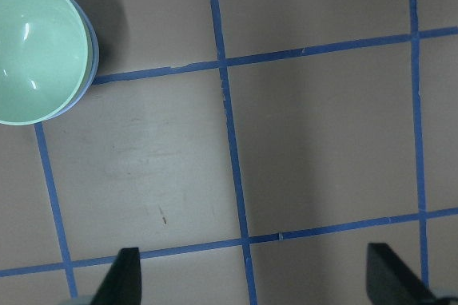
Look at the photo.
The gap between the jaw tips and the green bowl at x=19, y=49 is about 15.7 inches.
